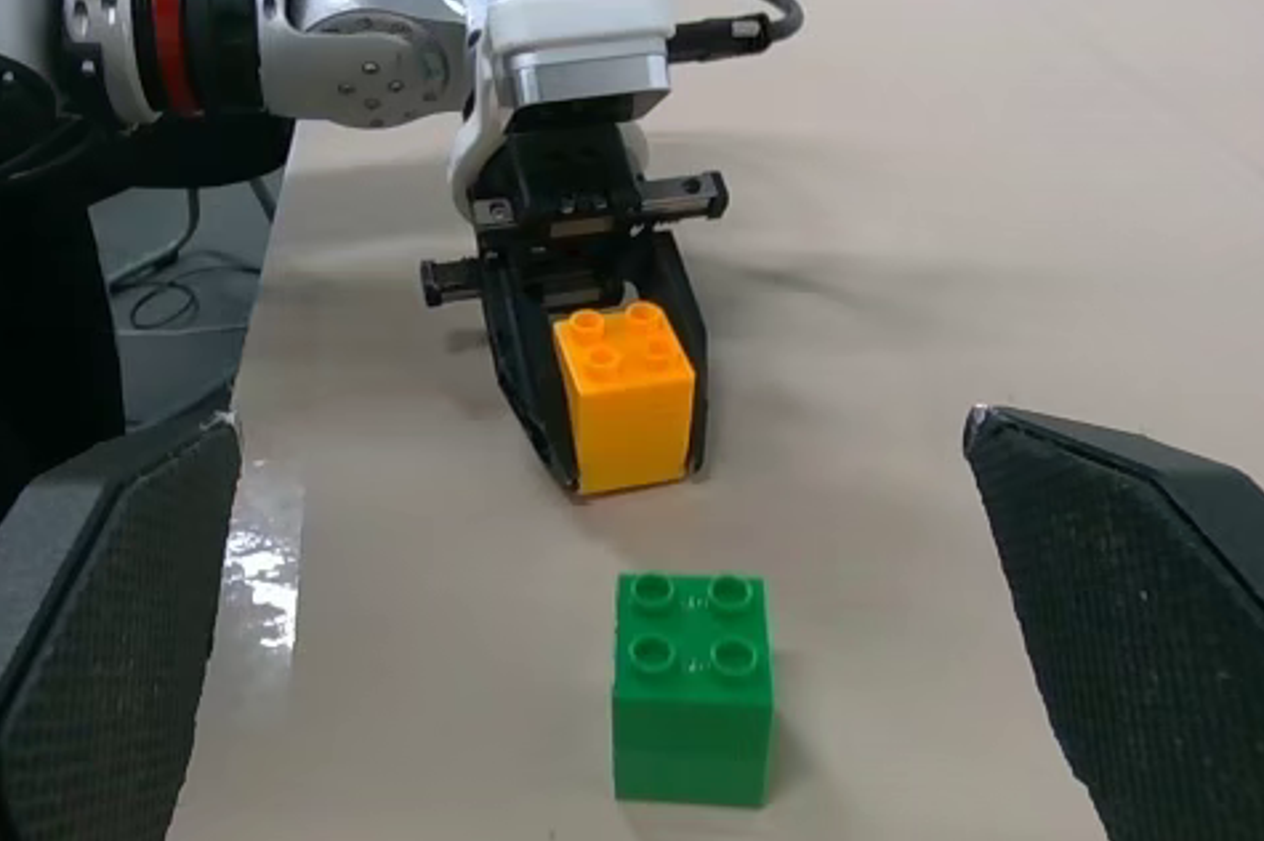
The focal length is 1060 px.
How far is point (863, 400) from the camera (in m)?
0.312
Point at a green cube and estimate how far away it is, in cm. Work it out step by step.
Pixel: (693, 656)
Edges: (690, 801), (697, 575)
Size in pixels = √((697 − 690)² + (801 − 575)²) = 226 px
True size ≈ 4.6 cm
Depth = focal length × true size / size in pixels = 1060 × 4.6 / 226 = 21.6 cm
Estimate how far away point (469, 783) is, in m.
0.225
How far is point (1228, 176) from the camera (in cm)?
39.9
